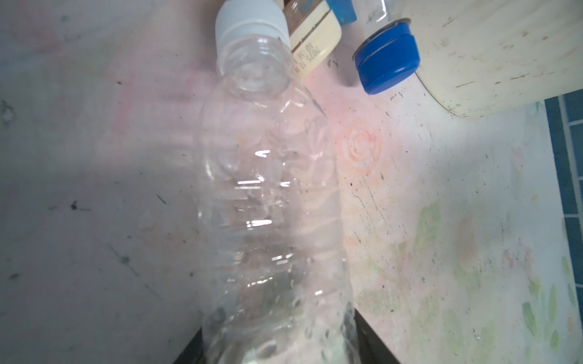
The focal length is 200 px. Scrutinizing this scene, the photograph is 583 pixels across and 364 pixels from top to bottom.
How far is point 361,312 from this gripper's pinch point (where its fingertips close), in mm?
71

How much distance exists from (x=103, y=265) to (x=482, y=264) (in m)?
0.31

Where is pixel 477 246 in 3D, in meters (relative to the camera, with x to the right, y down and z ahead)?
(0.199, 0.046, 0.209)

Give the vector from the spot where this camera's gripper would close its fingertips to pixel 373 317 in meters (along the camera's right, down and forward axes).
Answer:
(0.063, 0.026, 0.047)

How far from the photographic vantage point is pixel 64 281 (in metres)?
0.08

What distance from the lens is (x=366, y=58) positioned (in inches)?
4.40

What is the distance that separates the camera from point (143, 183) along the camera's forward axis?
89mm

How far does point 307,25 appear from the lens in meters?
0.10

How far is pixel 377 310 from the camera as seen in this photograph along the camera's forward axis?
0.14 metres

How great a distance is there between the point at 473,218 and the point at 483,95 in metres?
0.11

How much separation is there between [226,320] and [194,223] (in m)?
0.04

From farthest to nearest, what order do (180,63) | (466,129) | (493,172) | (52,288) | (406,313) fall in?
(493,172) → (466,129) → (406,313) → (180,63) → (52,288)

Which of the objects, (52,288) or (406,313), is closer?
(52,288)

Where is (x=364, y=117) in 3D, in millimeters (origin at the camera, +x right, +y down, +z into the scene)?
(60, -56, 151)

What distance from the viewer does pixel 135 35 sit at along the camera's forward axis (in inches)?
3.63

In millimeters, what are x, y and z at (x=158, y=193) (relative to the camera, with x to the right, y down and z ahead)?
(-56, -2, 91)

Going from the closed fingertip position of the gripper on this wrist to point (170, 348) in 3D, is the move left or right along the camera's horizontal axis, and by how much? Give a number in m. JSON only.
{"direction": "left", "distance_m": 0.049}

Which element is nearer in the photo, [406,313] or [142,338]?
[142,338]

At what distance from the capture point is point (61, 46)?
8.1cm

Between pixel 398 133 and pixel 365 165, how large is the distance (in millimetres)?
48

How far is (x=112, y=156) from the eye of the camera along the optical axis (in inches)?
3.36

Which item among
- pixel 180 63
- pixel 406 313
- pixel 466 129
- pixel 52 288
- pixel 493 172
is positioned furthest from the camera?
pixel 493 172

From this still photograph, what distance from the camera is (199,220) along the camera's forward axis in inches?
3.84

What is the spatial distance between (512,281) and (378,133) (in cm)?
25.4

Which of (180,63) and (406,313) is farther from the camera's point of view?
(406,313)

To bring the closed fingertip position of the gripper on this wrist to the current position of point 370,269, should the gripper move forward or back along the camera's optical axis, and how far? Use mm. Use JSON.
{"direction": "forward", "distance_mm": 49}
